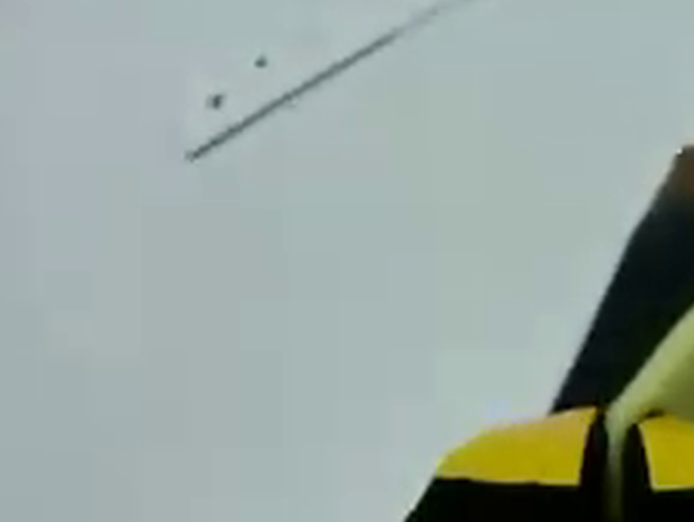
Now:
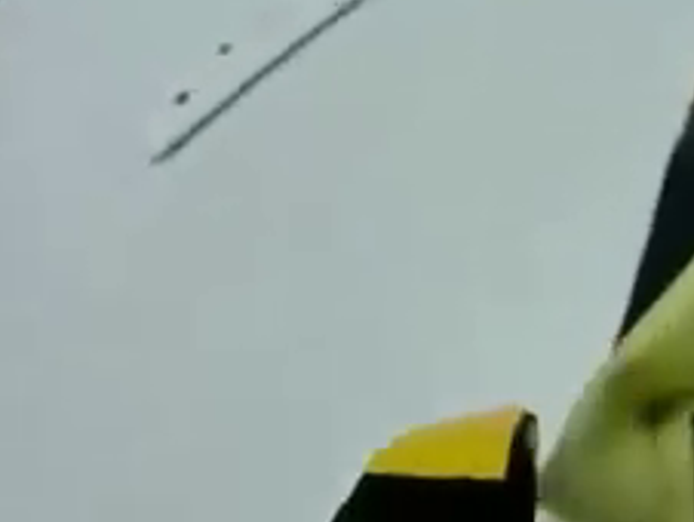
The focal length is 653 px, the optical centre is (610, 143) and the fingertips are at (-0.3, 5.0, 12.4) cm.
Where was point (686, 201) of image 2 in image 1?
[646, 279]
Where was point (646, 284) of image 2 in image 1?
[592, 354]
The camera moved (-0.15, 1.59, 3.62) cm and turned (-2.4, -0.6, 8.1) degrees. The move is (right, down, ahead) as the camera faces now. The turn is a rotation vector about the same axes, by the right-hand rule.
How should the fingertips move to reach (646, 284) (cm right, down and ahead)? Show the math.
In image 1: (592, 354)
Lens distortion: too large to triangulate
Depth ≈ 16.3 cm
Right of the camera = (x − centre x) × depth ÷ focal length = (646 − 610) × 16.3 ÷ 653 = 0.9 cm
Down from the camera = (y − centre y) × depth ÷ focal length = (284 − 143) × 16.3 ÷ 653 = 3.5 cm
From the fingertips = (right, down, depth) − fingertips = (0.9, 3.5, 16.3) − (-0.3, 5.0, 12.4) = (1.2, -1.5, 3.9) cm
Between the fingers? no
